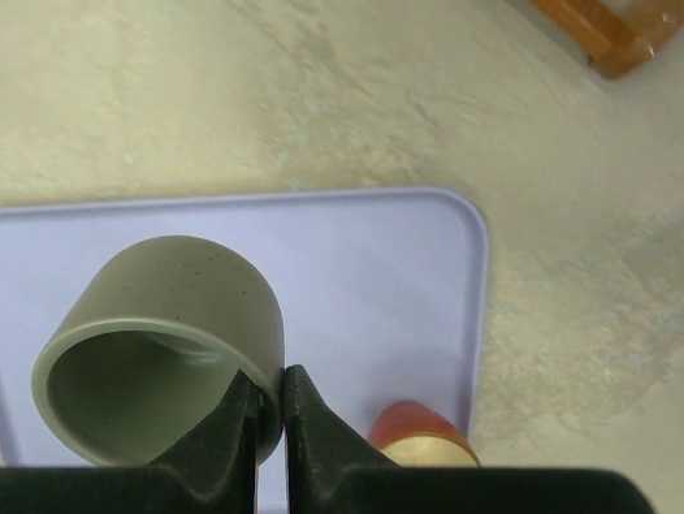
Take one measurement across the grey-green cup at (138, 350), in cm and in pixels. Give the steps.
Real size ≈ 6.1 cm
Endpoints: (40, 354), (283, 346)
Size in pixels = sqrt((283 - 40)^2 + (354 - 346)^2) = 243 px
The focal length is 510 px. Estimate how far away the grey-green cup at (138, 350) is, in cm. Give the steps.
Distance = focal length * real size / size in pixels = 510 * 6.1 / 243 = 12.8 cm
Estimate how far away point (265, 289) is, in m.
0.150
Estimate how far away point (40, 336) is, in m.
0.318
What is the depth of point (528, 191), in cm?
26.9
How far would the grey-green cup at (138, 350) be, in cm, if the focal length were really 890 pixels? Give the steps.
Distance = focal length * real size / size in pixels = 890 * 6.1 / 243 = 22.3 cm
